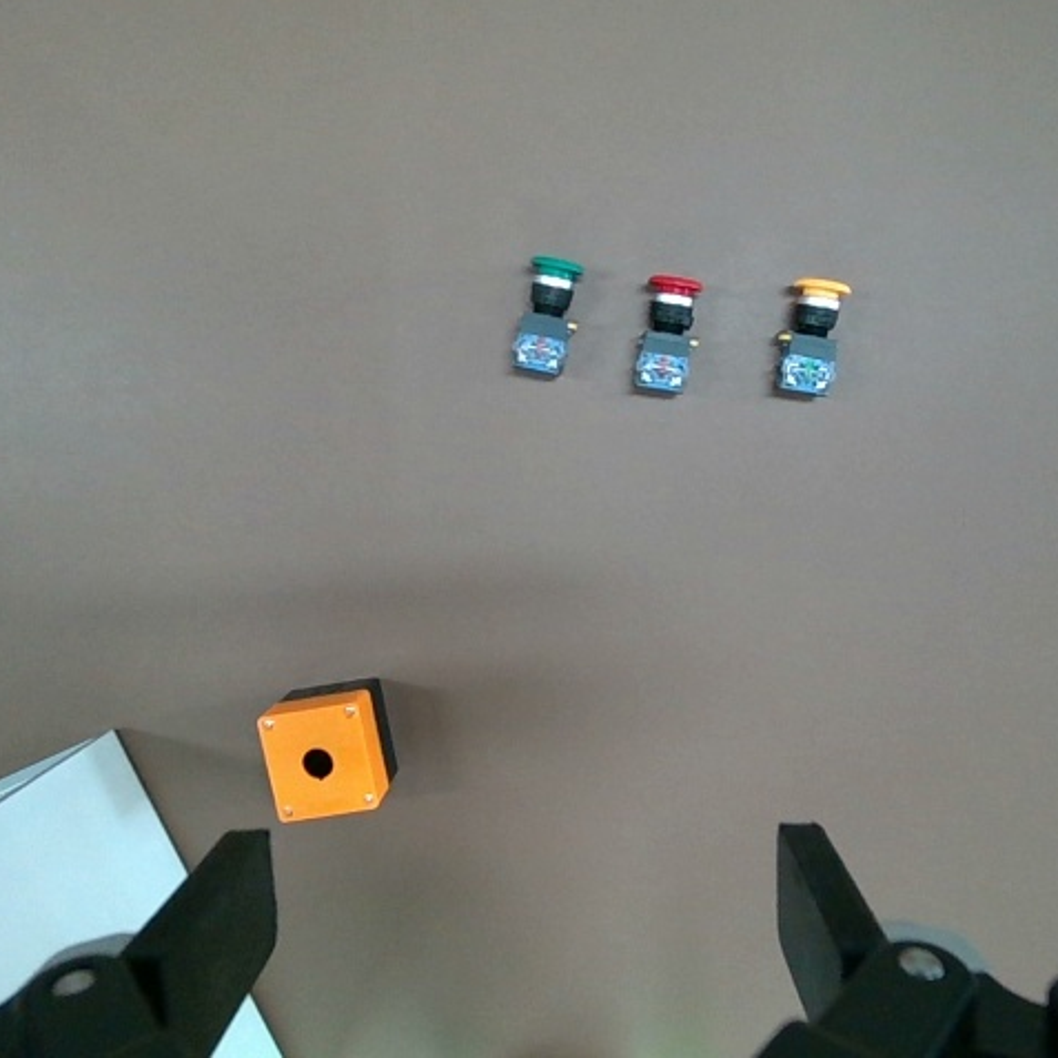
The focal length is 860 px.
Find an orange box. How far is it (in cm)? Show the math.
Pixel: (327, 746)
Edge pixels: (267, 763), (391, 738)
Size in the image = sqrt((391 - 267)^2 + (763 - 738)^2) = 126 px
Real size ≈ 8.6 cm
Distance from the camera = focal length * real size / size in the image = 860 * 8.6 / 126 = 58.7 cm
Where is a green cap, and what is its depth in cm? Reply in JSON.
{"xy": [548, 265], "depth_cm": 58.3}
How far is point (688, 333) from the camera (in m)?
0.61
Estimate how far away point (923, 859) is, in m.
0.65
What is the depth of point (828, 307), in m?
0.58
